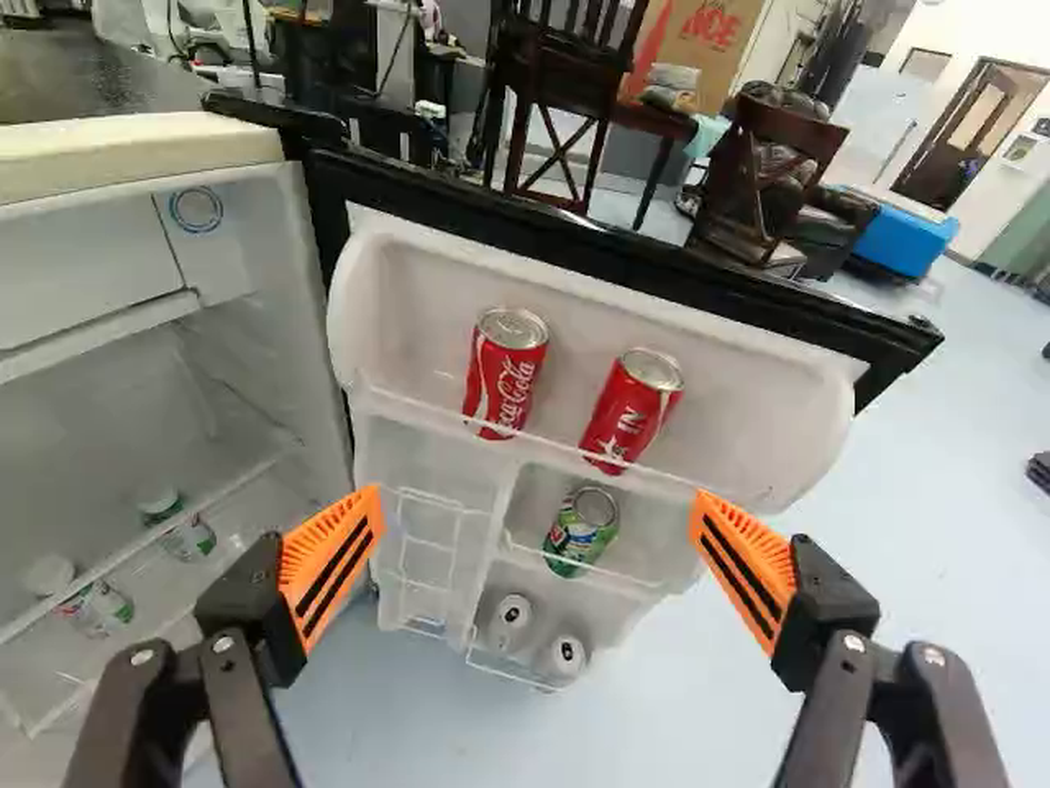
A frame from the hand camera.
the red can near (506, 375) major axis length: 11 cm
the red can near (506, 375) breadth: 5 cm
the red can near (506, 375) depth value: 29 cm
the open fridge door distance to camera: 28 cm
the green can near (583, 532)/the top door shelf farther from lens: the green can
